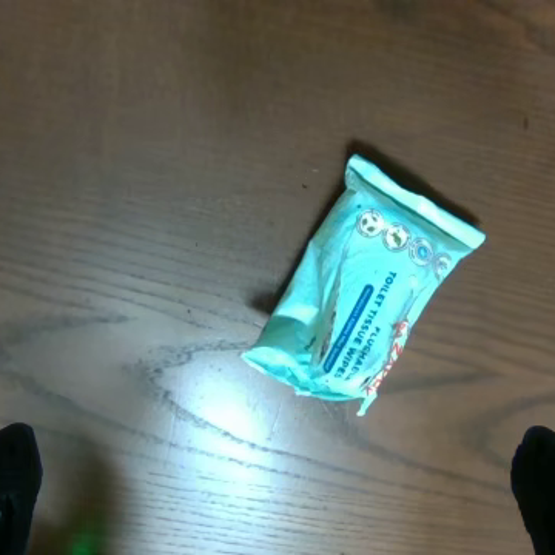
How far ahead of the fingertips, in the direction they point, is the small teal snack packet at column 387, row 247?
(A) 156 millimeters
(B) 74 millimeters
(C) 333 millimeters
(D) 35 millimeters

A

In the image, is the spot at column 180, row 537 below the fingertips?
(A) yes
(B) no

A

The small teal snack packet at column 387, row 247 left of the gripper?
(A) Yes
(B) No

B

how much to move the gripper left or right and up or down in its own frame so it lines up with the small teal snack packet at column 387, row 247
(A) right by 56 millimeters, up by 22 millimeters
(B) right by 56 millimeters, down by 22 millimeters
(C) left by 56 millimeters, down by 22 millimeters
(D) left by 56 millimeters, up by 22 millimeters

B

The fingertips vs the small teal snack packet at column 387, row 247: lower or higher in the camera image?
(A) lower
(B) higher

A

